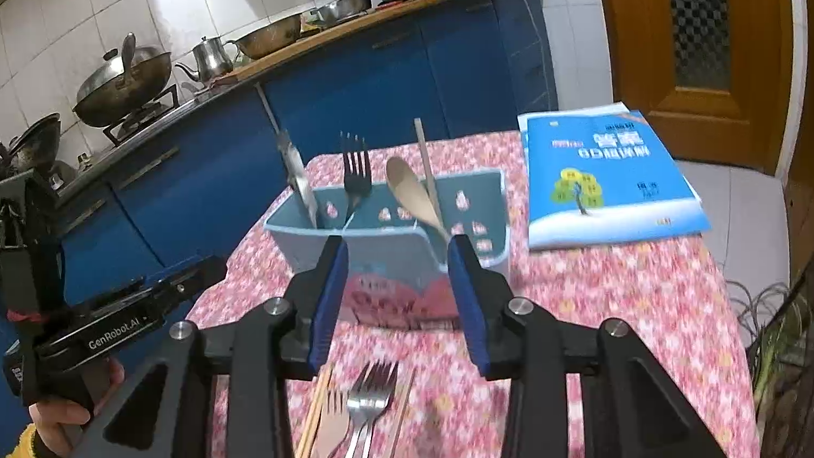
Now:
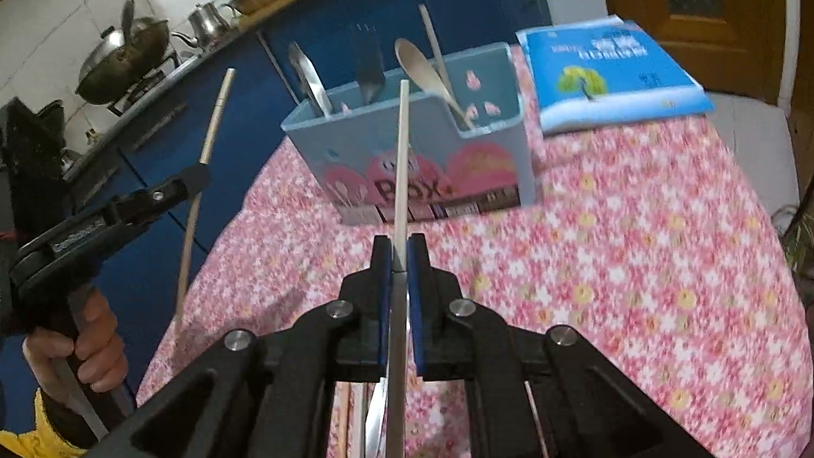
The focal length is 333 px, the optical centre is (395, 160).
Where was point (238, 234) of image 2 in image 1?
[218, 300]
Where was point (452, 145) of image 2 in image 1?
[431, 276]
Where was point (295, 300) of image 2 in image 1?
hidden
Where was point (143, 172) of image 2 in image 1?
[130, 210]
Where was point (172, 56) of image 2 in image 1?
[171, 89]
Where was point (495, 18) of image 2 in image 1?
[499, 83]
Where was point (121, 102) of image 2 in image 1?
[117, 128]
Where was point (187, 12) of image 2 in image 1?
[192, 43]
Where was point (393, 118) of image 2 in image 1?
[373, 246]
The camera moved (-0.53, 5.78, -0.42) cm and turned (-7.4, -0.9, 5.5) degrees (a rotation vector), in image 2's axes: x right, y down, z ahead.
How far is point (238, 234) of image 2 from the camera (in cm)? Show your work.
In image 1: (218, 300)
Lens distortion: too large to triangulate
Estimated depth ≈ 37.9 cm
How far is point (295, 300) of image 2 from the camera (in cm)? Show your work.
In image 1: hidden, so can't triangulate
Estimated depth ≈ 25.9 cm
